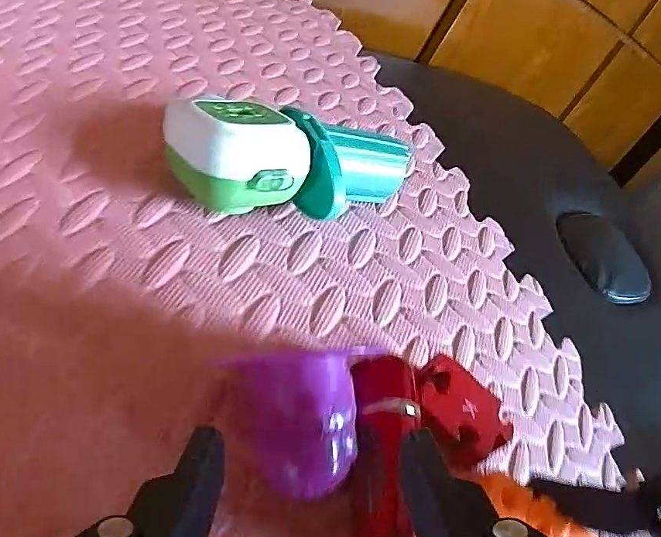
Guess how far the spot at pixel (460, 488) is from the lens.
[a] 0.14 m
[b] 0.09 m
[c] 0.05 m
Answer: [b]
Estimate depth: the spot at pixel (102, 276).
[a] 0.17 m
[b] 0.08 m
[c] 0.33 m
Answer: [a]
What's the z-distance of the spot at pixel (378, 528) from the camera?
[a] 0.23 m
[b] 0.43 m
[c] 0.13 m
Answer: [c]
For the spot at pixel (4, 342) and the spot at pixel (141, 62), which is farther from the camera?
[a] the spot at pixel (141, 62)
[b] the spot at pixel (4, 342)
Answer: [a]
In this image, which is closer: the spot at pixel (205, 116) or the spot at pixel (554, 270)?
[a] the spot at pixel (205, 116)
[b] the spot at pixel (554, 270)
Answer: [a]
